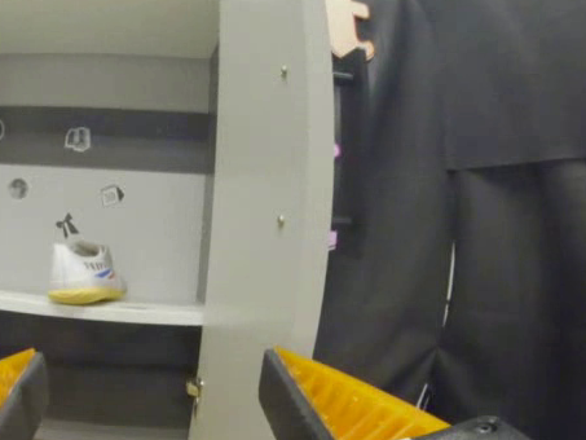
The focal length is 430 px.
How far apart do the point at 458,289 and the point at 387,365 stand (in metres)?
0.30

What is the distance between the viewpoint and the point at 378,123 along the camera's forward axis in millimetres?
1096

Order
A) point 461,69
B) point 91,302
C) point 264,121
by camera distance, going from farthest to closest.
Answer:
point 461,69
point 91,302
point 264,121

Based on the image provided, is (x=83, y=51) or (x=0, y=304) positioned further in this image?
(x=83, y=51)

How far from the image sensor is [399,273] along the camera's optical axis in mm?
1101

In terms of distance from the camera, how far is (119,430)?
0.45m

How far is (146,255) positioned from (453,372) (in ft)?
3.03

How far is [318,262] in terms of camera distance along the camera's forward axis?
0.21m

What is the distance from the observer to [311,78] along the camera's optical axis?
0.21m

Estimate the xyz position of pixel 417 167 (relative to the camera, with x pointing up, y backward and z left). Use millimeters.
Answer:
(154, -1120, -356)

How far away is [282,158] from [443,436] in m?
0.19

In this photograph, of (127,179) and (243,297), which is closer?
(243,297)

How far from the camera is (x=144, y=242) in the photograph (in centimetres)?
68.2

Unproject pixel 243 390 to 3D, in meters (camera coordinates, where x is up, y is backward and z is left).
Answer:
(-0.138, -0.276, 0.027)

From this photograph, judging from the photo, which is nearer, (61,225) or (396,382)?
(61,225)

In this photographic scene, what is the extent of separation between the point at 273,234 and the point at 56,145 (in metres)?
0.56

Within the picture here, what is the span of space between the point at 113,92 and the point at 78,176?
0.19m

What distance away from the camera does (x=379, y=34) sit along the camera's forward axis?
111.8cm

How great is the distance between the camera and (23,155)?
60.5 centimetres

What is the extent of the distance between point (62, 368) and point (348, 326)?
71.9cm

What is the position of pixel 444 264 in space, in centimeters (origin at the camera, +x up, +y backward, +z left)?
(-14.3, -113.3, -44.5)

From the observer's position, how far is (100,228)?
0.66m

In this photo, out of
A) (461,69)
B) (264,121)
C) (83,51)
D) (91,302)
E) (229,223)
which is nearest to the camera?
(264,121)
